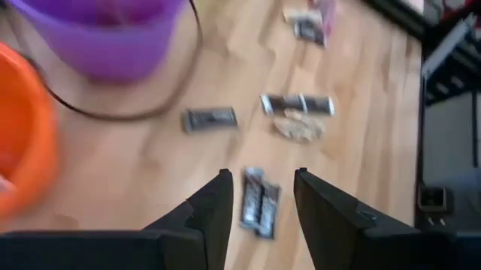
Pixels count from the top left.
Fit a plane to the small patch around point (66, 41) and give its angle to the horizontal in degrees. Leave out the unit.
82
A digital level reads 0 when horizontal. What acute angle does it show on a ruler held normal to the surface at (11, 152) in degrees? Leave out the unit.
76
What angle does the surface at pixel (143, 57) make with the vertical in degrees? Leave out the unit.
8
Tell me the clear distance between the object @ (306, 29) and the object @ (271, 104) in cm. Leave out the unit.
11.8
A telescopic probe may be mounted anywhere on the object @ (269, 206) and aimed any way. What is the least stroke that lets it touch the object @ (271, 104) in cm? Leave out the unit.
11.1
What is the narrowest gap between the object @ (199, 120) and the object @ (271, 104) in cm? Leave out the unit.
5.7
